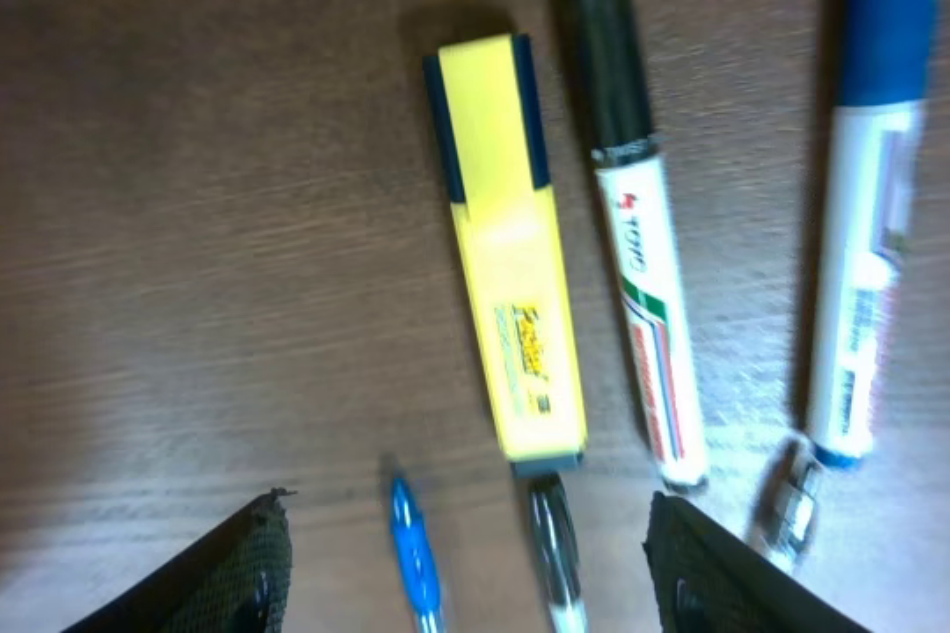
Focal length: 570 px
If a vertical crop line were drawn between the blue pen at 843,394 and the yellow highlighter at 481,71, which side, right or left, should you keep to retain the yellow highlighter at 481,71?
Left

If this photo were mirrored horizontally, would the blue pen at 843,394 appear to the left or right of the yellow highlighter at 481,71?
Left

Treating the picture as a map oriented with south at the top, which is further south: the blue pen at 843,394 or the yellow highlighter at 481,71?
The yellow highlighter

